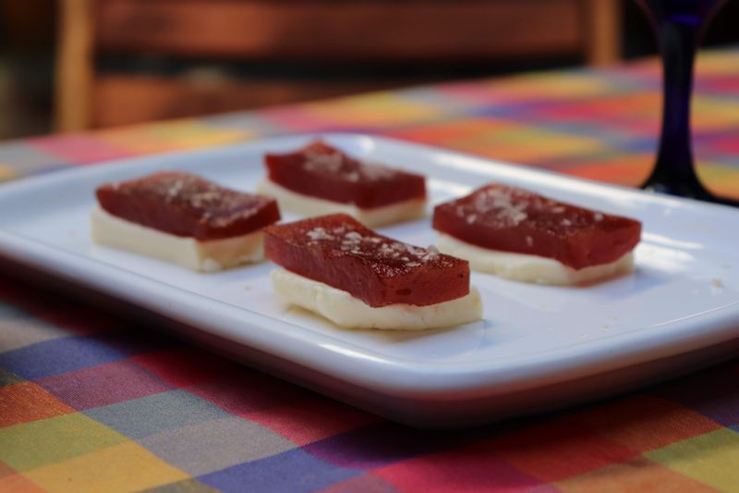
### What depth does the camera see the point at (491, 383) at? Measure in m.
0.398 m.

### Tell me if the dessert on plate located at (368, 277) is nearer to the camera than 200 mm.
No.

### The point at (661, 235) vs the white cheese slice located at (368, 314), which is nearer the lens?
The white cheese slice located at (368, 314).

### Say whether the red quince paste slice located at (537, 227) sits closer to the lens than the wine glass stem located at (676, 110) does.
Yes.

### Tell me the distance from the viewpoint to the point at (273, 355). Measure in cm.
43.0 cm.

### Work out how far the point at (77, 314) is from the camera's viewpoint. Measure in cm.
50.2 cm.

